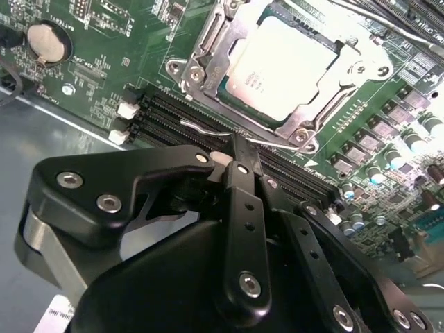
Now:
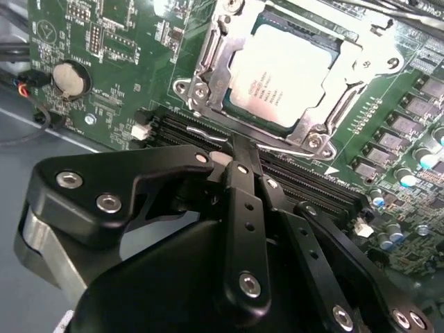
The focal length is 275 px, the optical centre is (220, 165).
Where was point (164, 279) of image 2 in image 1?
on the gripper
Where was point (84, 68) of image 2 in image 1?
[66, 32]
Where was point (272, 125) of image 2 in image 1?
[263, 116]
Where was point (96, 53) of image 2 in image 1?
[81, 18]
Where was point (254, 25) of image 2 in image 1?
[261, 15]
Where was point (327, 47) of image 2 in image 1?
[327, 48]
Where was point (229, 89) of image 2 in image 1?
[226, 77]
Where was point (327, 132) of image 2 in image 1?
[314, 129]
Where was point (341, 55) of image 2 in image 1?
[340, 58]
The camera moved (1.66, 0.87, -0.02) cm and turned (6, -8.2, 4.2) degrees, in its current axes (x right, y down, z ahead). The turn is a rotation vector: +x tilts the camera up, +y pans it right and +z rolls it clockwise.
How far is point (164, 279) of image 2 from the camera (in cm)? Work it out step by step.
Match in image 1: it moves with the camera, so can't triangulate
Depth ~ 6.3 cm
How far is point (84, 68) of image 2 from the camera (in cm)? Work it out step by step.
Match in image 1: (66, 32)
Lens distortion: small
Corrected for the turn = (66, 32) rotated by (-6, 8.2, -4.2) degrees = (112, 82)
Shift in x = 112 - 84 = 28 px
Pixels from centre = 112 - 220 = -108 px
Depth = (focal length * move right - pixels from centre * move ahead) / shift = (275 * 1.66 - (-108) * (-0.02)) / 28 = (456.5 - 2.16) / 28 = 454.34 / 28 = 16.2 cm
